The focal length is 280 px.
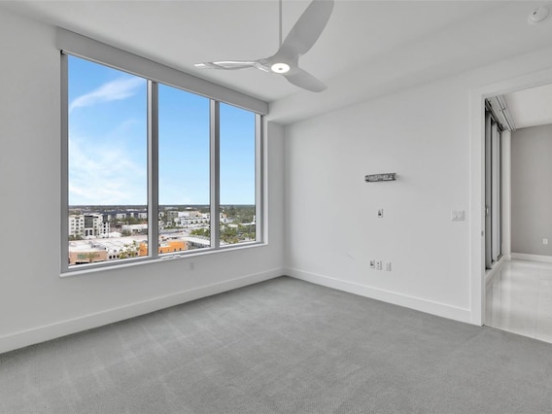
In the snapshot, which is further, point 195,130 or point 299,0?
point 195,130

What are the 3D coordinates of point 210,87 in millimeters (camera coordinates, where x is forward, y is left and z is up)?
(3955, 904, 1653)

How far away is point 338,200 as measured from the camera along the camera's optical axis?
426 centimetres

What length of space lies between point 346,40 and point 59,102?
2.93m

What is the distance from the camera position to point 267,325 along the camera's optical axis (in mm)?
2990

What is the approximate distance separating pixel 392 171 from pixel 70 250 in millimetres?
3819

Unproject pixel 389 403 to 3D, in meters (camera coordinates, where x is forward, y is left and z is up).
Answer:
(1.79, -0.73, -1.26)

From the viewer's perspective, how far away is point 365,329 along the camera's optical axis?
2844 mm

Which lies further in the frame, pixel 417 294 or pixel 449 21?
pixel 417 294

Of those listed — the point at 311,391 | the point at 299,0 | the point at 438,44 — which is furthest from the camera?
the point at 438,44

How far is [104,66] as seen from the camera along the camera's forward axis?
10.4 feet

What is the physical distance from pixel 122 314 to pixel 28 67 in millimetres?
2586

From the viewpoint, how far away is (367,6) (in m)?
2.41

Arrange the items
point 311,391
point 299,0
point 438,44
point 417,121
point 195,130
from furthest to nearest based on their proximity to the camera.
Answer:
1. point 195,130
2. point 417,121
3. point 438,44
4. point 299,0
5. point 311,391

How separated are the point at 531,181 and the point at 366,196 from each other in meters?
4.54

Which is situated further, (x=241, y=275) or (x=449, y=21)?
(x=241, y=275)

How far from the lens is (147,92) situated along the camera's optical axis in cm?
355

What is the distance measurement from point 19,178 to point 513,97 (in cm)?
637

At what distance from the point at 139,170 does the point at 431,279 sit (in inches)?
147

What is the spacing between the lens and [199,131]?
408 cm

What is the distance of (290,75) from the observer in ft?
7.42

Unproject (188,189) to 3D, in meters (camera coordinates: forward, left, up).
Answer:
(3.94, 1.21, 0.25)

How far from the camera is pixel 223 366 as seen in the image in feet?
7.35
